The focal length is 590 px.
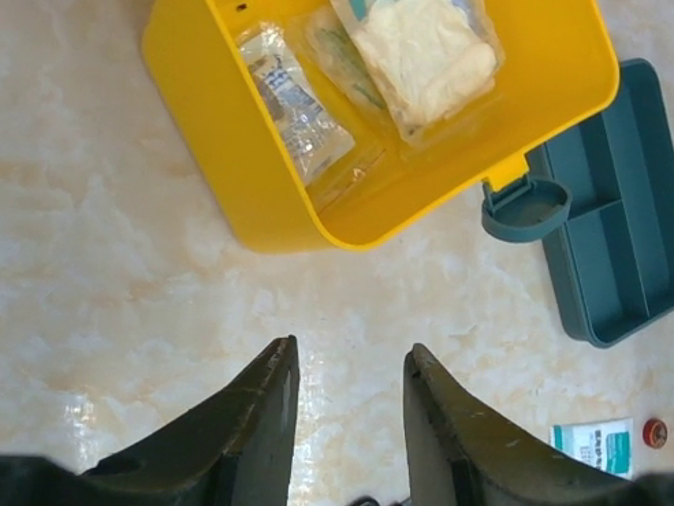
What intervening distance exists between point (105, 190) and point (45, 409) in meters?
0.121

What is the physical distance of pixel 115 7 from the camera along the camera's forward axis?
1.104 ft

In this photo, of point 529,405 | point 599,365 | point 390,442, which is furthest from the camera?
point 599,365

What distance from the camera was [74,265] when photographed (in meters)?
0.318

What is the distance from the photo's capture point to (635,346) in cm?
51.9

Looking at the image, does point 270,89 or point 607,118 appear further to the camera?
point 607,118

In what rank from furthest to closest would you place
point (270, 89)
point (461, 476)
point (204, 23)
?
point (270, 89) → point (204, 23) → point (461, 476)

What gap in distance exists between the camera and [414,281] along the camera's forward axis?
1.367 feet

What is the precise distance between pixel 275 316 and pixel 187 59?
16.0cm

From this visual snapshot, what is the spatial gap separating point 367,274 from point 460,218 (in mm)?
90

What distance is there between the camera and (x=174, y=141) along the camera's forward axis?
347mm

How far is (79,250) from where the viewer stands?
0.320 meters

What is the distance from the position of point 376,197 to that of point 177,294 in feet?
0.424

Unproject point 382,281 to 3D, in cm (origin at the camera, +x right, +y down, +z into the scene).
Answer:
(3.1, 1.9, 40.4)

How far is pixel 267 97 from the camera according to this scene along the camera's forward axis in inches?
12.99

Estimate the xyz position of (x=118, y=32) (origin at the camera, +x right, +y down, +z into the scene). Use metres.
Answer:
(-0.122, -0.123, 0.337)

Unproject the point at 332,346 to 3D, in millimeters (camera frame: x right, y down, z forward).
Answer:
(-3, 61, 384)

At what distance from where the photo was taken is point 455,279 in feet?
1.420

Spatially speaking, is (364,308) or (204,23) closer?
(204,23)

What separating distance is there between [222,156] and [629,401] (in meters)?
0.421

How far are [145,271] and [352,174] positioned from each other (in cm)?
14.0

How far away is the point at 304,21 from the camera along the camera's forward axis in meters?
0.379

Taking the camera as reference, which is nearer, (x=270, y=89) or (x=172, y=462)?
(x=172, y=462)
